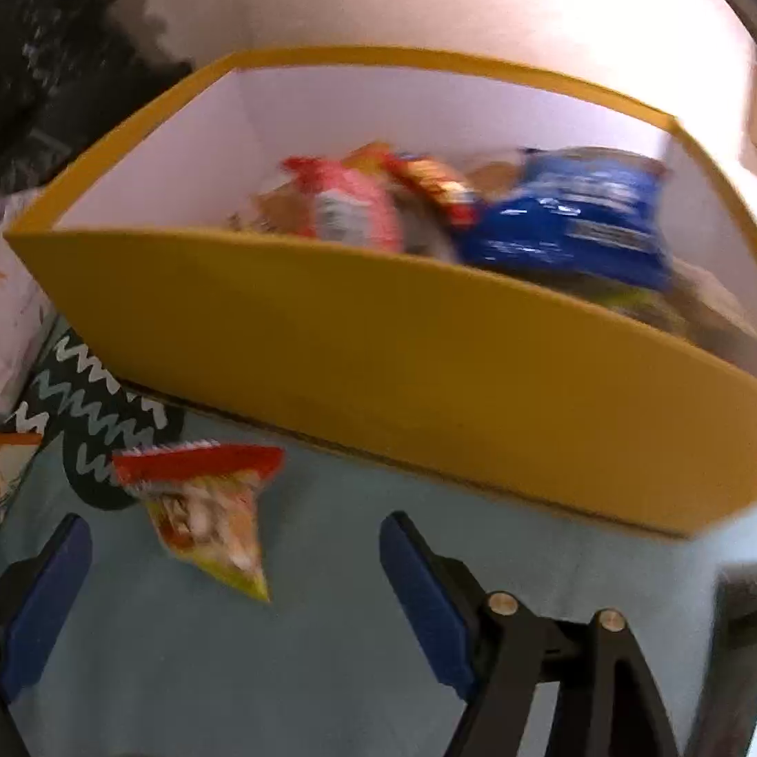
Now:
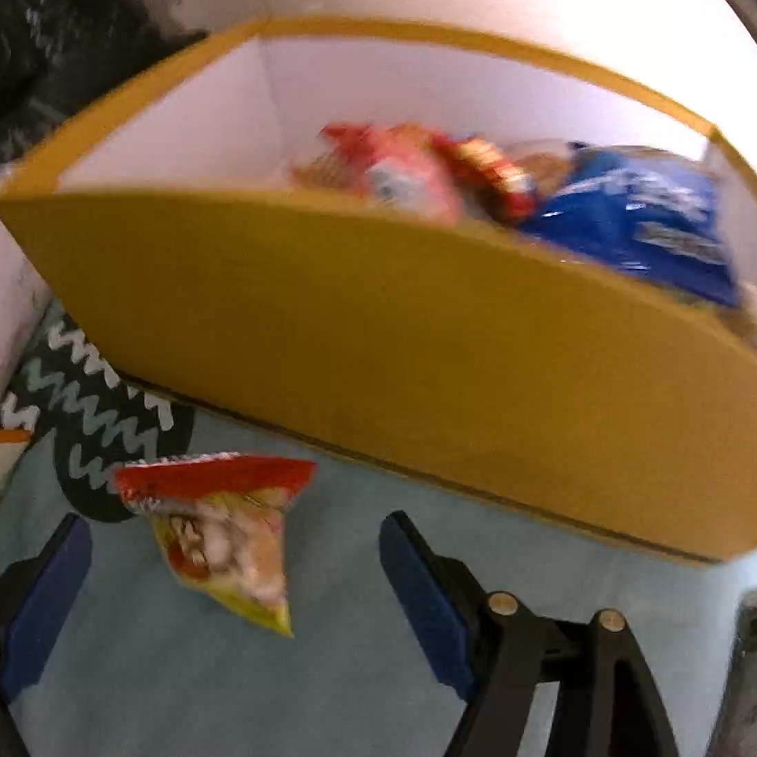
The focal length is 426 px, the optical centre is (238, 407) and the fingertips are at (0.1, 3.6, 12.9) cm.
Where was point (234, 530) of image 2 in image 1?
[214, 506]
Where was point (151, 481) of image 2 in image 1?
[144, 467]
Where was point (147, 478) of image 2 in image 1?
[141, 465]
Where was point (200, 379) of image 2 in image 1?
[187, 383]
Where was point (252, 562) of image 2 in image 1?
[230, 533]
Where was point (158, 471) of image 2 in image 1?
[150, 458]
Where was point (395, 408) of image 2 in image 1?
[354, 402]
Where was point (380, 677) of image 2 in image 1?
[356, 643]
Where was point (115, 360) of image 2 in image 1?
[115, 369]
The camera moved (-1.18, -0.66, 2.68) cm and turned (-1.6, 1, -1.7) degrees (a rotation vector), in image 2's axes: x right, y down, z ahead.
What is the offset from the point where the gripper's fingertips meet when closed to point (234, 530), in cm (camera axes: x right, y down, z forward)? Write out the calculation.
Same point in image 1: (214, 506)
Lens distortion: small
With the camera's turn undone = (214, 506) rotated by (1.6, -1, 1.7) degrees = (204, 493)
Disparity in y = 493 - 530 = -37 px
Pixels from centre = 493 - 407 = 86 px
Depth = (focal length × move down - pixels from centre × move ahead) / disparity = (426 × (-0.66) - 86 × 2.68) / (-37) = (-281.16 - 230.48) / (-37) = -511.64 / (-37) = 13.8 cm
Right of the camera = (x - centre x) × depth / focal length = (234 - 238) × 13.8 / 426 = -0.1 cm
Down from the camera = (y - centre y) × depth / focal length = (530 - 407) × 13.8 / 426 = 4.0 cm
From the fingertips = (right, down, depth) - fingertips = (-0.1, 4.0, 13.8) - (0.1, 3.6, 12.9) = (-0.2, 0.4, 0.9) cm
Would closing now pinch that exact spot? maybe
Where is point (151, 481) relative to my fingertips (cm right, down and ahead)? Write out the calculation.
Same point in image 1: (144, 467)
Lens distortion: small
With the camera's turn undone = (144, 467) rotated by (1.6, -1, 1.7) degrees = (135, 452)
Disparity in y = 452 - 481 = -29 px
Pixels from centre = 452 - 407 = 45 px
Depth = (focal length × move down - pixels from centre × move ahead) / disparity = (426 × (-0.66) - 45 × 2.68) / (-29) = (-281.16 - 120.6) / (-29) = -401.76 / (-29) = 13.9 cm
Right of the camera = (x - centre x) × depth / focal length = (151 - 238) × 13.9 / 426 = -2.8 cm
Down from the camera = (y - centre y) × depth / focal length = (481 - 407) × 13.9 / 426 = 2.4 cm
From the fingertips = (right, down, depth) - fingertips = (-2.8, 2.4, 13.9) - (0.1, 3.6, 12.9) = (-2.9, -1.2, 1.0) cm
Would closing now pinch that exact spot? maybe
